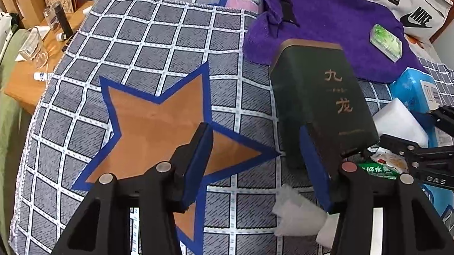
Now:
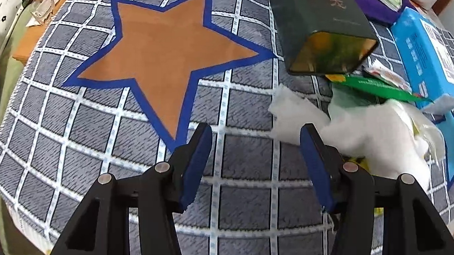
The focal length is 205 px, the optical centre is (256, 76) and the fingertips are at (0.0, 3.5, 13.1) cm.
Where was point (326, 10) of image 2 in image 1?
[332, 122]
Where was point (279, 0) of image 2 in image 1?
[281, 79]
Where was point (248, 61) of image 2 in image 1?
[252, 163]
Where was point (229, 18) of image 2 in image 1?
[230, 113]
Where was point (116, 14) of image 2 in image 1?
[109, 103]
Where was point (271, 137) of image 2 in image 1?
[276, 234]
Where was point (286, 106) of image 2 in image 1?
[288, 207]
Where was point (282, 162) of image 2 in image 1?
[284, 249]
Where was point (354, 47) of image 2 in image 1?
[356, 143]
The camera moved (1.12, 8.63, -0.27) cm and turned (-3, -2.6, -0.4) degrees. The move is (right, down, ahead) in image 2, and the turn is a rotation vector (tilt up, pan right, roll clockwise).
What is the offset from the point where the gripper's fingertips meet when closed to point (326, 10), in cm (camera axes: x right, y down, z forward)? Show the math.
Same point in image 1: (332, 122)
Lens distortion: too large to triangulate
Estimated depth ≈ 16.0 cm
Right of the camera ≈ 5.9 cm
Down from the camera ≈ -5.6 cm
Offset = (right, down, depth) − fingertips = (5.9, -5.6, 16.0) − (0.0, 3.5, 13.1) = (5.9, -9.1, 2.9) cm
Between the fingers? no
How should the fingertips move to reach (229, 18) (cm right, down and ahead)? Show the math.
Same point in image 1: (230, 113)
Lens distortion: small
Without the rotation = (230, 113) rotated by (3, 2.6, 0.4) degrees = (239, 102)
Parallax in y = 102 − 18 = 84 px
Pixels from centre = 102 − 76 = 26 px
Depth = (focal length × move down − pixels from centre × move ahead) / parallax = (205 × 8.63 − 26 × (-0.27)) / 84 = (1769.15 − (-7.02)) / 84 = 1776.17 / 84 = 21.1 cm
Right of the camera ≈ -2.9 cm
Down from the camera ≈ -6.2 cm
Offset = (right, down, depth) − fingertips = (-2.9, -6.2, 21.1) − (0.0, 3.5, 13.1) = (-2.9, -9.7, 8.0) cm
Between the fingers? no
